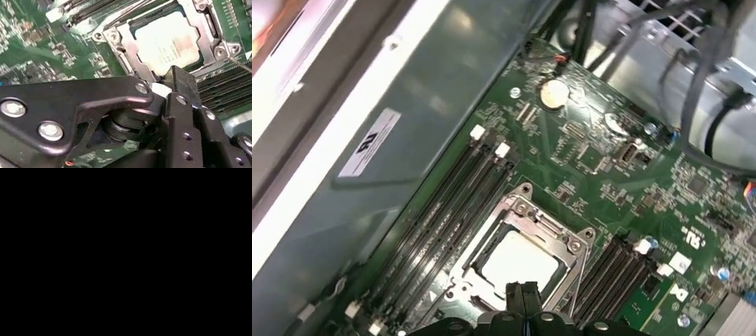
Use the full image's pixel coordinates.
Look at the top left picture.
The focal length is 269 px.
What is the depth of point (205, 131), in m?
0.111
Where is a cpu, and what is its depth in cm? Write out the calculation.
Pixel: (162, 44)
Edge pixels: (139, 57), (197, 32)
Apparent size = sqrt((197 - 139)^2 + (57 - 32)^2) = 63 px
Physical size ≈ 4.9 cm
Depth = focal length * physical size / apparent size = 269 * 4.9 / 63 = 20.9 cm
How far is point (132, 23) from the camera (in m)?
0.200
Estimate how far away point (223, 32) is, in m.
0.207
